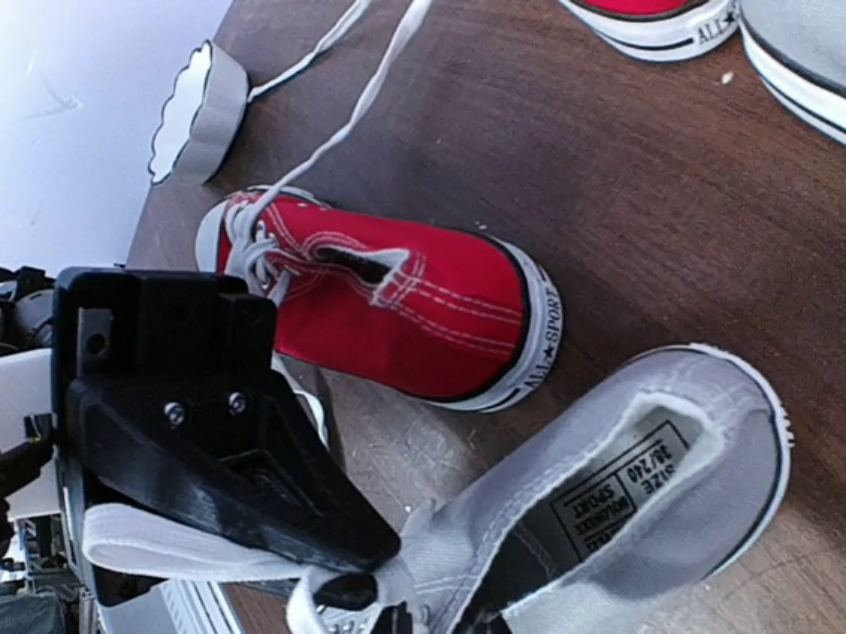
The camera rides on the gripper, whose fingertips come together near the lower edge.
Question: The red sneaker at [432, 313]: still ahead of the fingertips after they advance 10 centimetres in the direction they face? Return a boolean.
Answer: false

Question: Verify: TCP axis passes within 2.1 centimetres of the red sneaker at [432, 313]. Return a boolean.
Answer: false

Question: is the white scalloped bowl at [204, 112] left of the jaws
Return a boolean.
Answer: true

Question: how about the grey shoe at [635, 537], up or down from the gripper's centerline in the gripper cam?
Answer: up

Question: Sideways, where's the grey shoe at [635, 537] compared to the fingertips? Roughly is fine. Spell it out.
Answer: right four centimetres

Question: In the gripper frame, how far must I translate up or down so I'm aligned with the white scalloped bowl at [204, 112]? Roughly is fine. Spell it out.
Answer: up thirteen centimetres

